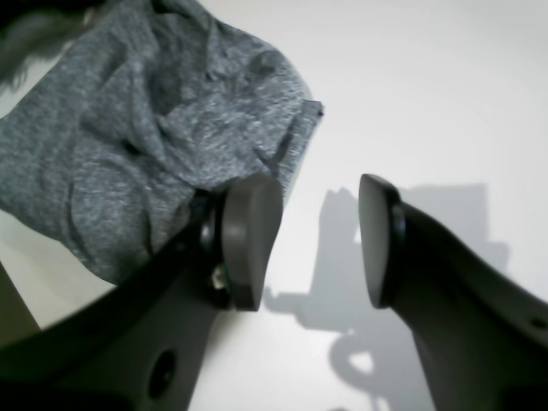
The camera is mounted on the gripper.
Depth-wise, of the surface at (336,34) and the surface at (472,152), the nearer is the surface at (472,152).
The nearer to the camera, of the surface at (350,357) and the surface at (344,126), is the surface at (350,357).
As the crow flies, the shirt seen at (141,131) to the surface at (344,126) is 0.14 metres.
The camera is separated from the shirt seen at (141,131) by 0.21 metres.
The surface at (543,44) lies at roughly 0.21 metres from the camera.
